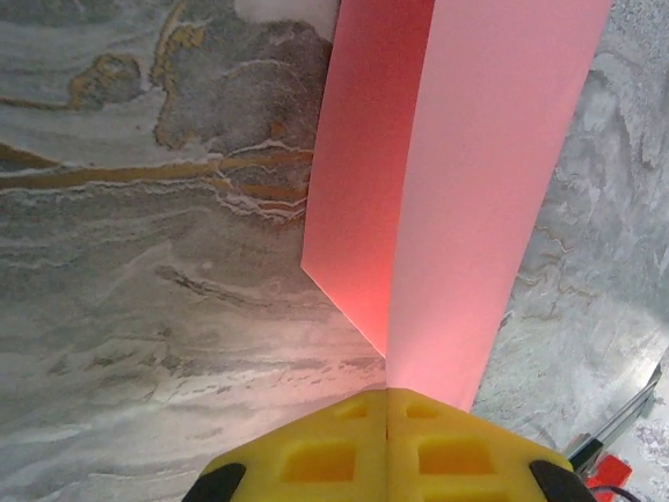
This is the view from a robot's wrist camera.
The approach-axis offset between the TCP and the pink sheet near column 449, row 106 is 0.014 m.
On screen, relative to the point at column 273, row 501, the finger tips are higher.
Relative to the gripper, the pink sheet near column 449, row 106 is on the right.
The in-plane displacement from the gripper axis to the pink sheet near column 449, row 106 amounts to 0.011 m right and 0.059 m up.
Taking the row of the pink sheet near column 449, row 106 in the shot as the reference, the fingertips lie below it.
